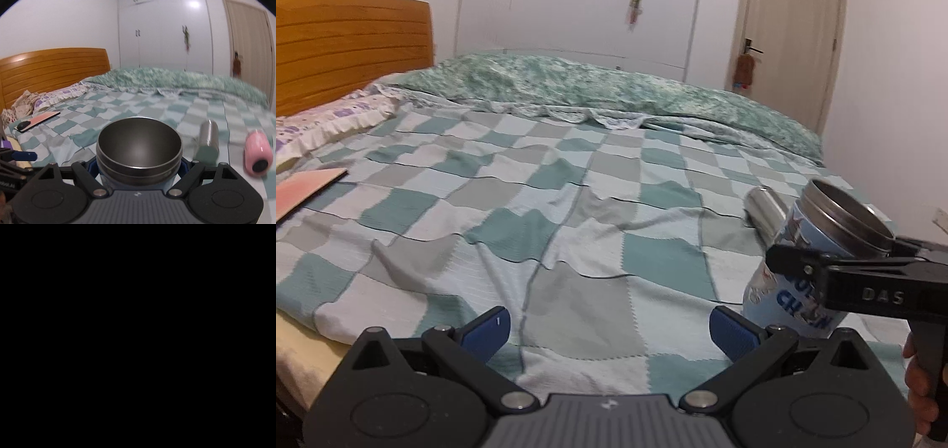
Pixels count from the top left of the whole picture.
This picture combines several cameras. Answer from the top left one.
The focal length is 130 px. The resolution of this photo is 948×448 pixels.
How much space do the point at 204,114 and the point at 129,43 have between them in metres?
2.188

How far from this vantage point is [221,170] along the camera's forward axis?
0.069m

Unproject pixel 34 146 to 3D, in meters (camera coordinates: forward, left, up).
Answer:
(0.338, 0.368, -0.111)

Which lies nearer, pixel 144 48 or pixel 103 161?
pixel 103 161

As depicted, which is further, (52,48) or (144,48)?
(144,48)

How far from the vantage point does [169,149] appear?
0.121 m

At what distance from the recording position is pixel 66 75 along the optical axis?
137.8 cm

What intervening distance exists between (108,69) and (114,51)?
1.544 feet

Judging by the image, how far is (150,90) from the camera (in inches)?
38.34

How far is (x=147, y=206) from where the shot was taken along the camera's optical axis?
44 mm

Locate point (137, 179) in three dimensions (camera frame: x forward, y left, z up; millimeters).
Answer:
(80, 0, -46)

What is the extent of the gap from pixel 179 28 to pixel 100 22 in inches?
52.66

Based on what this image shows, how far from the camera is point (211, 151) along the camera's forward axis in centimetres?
25.2

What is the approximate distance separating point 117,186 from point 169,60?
7.199 ft

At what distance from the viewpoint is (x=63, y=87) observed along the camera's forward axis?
1354 millimetres

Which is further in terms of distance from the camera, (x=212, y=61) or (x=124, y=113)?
(x=212, y=61)

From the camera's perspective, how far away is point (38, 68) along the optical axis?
101.9 centimetres
